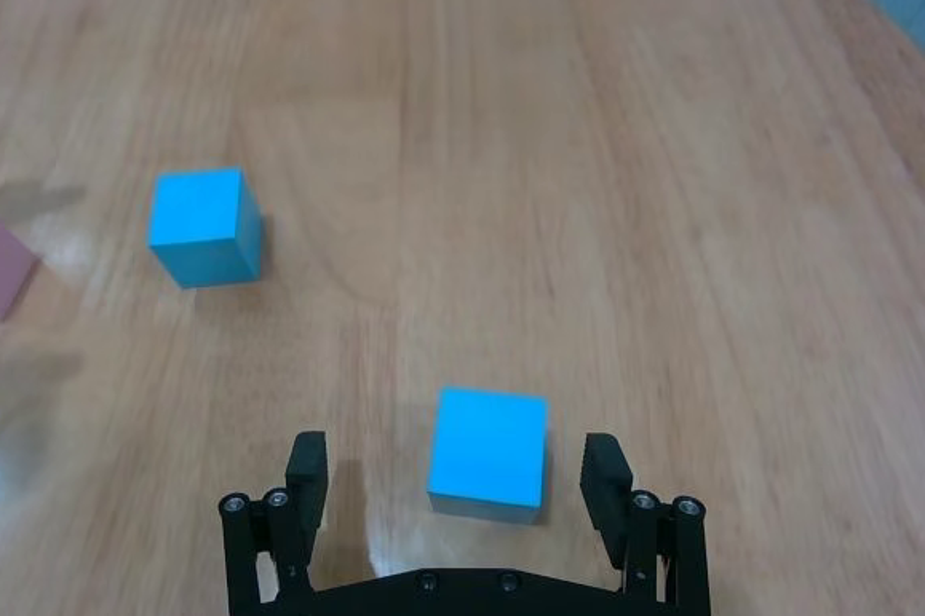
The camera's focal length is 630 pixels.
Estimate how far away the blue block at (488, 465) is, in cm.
17.9
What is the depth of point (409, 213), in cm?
24.8
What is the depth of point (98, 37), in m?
0.32
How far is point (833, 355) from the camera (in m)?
0.21
